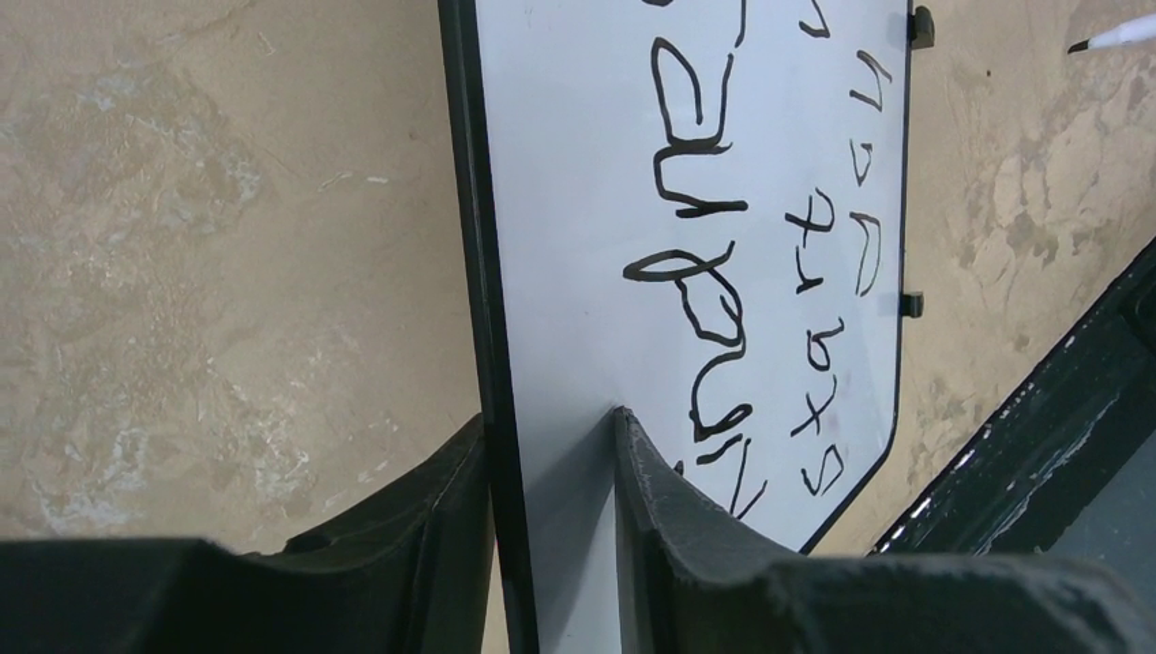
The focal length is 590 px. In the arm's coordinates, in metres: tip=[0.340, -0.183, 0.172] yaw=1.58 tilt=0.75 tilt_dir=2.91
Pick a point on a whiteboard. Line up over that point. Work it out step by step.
Whiteboard: at (695, 119)
Spot straight below the gripper: (555, 428)
Offset right in the image: about 0.042 m
Offset up in the image: about 0.082 m
Image right, in the arm's axes = (cos(yaw), sin(yaw)) = (cos(1.58), sin(1.58)) = (-0.009, 1.000)
Image up, in the arm's axes = (-sin(yaw), cos(yaw)) = (-1.000, -0.009)
Move = offset right * image right + offset up * image up = 0.042 * (-0.009, 1.000) + 0.082 * (-1.000, -0.009) = (-0.082, 0.041) m
Target = tip + move = (0.340, -0.183) + (-0.082, 0.041) = (0.258, -0.142) m
Length of the move = sqrt((-0.082)^2 + 0.041^2) = 0.092 m
Already lined up (within 0.02 m)? 0.092 >= 0.02, so no
